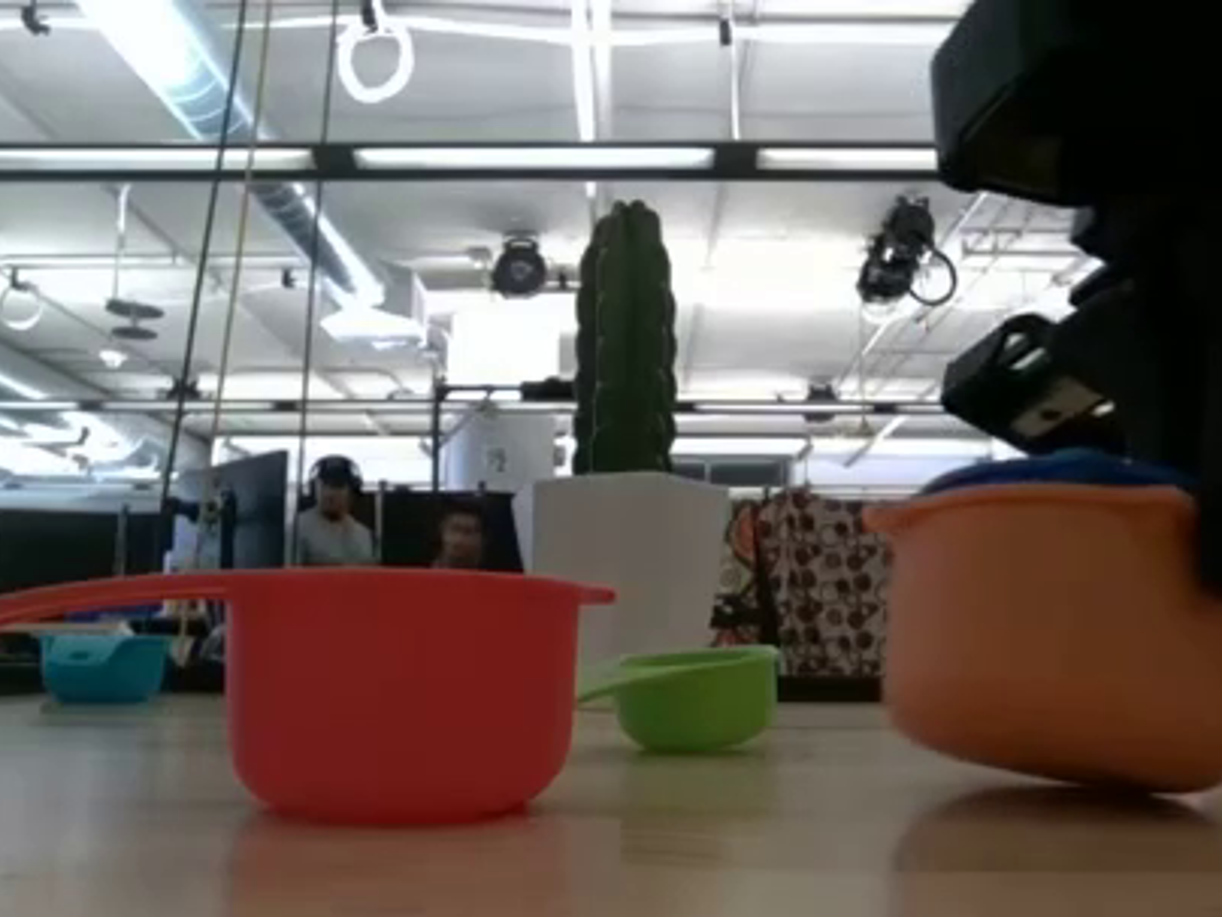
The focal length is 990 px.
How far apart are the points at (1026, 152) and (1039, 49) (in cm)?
3.1
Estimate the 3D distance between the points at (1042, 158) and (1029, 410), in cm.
8.8
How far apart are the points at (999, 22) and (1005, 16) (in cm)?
0.2
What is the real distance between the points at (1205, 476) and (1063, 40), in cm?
9.2
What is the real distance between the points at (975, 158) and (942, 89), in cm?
2.0
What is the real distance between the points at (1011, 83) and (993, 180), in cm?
3.4
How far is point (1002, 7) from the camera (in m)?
0.212
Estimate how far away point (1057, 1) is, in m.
0.201
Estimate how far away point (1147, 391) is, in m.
0.222
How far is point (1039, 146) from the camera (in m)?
0.226
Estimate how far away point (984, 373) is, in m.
0.277
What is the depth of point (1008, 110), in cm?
21.5
